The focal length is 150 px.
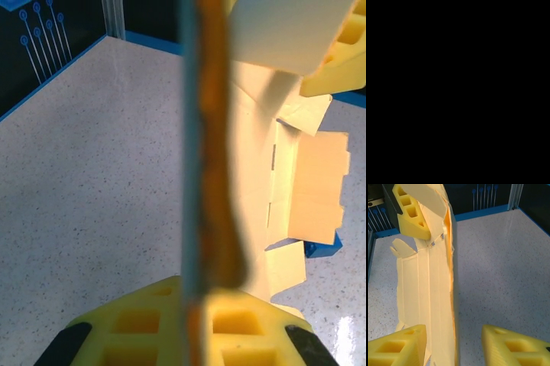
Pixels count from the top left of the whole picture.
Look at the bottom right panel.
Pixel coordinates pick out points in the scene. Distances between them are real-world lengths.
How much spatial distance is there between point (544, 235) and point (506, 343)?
2.139 feet

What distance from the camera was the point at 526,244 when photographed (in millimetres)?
584

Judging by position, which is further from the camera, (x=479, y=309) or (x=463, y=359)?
(x=479, y=309)

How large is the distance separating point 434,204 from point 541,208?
0.68 m

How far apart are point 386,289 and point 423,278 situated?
336 millimetres

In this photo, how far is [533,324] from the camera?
388mm

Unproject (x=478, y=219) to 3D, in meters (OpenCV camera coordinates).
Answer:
(0.090, -0.265, 0.719)

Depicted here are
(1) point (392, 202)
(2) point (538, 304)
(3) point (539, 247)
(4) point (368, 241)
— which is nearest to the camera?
(1) point (392, 202)

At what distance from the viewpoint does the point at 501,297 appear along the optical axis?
443 mm

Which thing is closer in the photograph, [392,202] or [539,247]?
[392,202]

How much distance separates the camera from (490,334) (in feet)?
0.25

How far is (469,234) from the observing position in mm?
648

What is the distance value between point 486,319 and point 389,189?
357 millimetres

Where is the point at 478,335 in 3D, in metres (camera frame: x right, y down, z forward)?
(0.047, 0.153, 0.377)

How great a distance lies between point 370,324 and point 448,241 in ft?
1.39

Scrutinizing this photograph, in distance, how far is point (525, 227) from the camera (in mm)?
651

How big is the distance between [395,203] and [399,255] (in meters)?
0.15

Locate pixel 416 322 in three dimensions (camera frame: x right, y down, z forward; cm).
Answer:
(-6.7, 7.5, 23.5)

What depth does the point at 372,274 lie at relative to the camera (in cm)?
53.2

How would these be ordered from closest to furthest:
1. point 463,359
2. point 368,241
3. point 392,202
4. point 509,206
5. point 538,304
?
point 392,202 → point 463,359 → point 538,304 → point 368,241 → point 509,206

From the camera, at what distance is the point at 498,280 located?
0.48 meters

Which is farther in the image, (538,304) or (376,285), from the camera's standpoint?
(376,285)

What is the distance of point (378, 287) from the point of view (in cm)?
49.2
